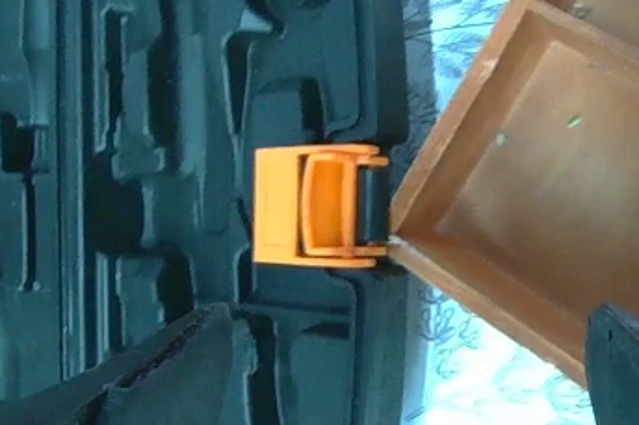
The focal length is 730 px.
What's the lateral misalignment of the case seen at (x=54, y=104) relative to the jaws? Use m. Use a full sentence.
In the left-right direction, the case seen at (x=54, y=104) is displaced from the claw by 0.148 metres to the left.
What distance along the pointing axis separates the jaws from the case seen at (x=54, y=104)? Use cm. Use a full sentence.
Depth-wise, along the approach, the case seen at (x=54, y=104) lies in front of the fingers by 15.1 centimetres.
